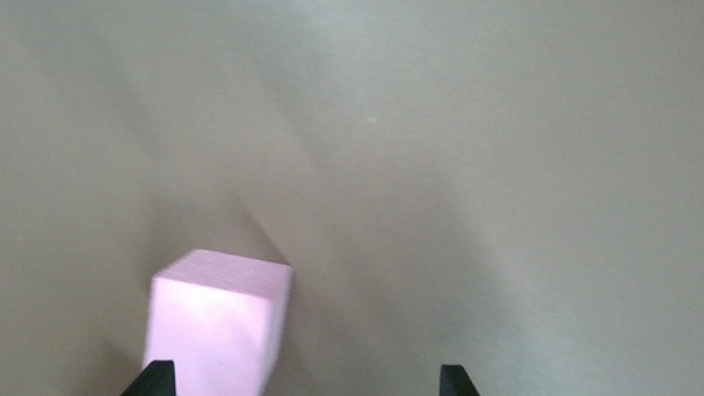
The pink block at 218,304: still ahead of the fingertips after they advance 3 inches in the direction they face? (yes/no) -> No.
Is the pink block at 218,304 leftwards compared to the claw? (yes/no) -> Yes.
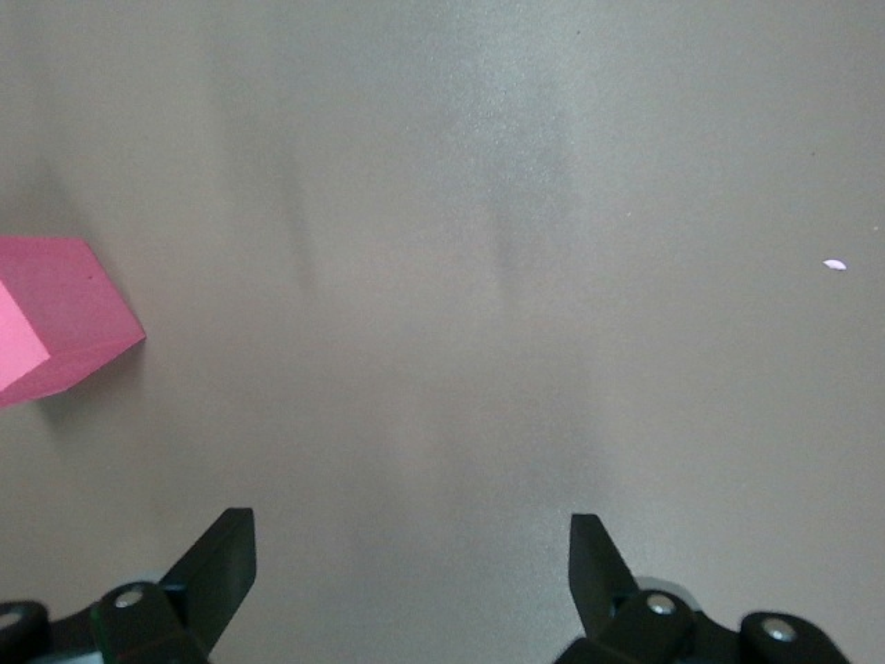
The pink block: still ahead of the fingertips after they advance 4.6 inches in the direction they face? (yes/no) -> No.
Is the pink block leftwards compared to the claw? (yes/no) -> Yes.
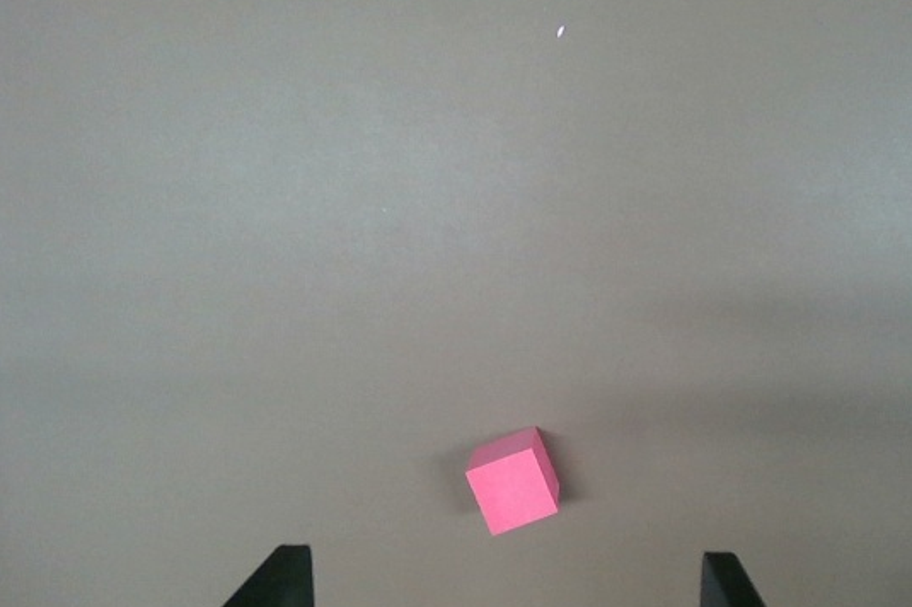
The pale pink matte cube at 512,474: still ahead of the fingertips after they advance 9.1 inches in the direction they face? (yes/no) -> Yes.
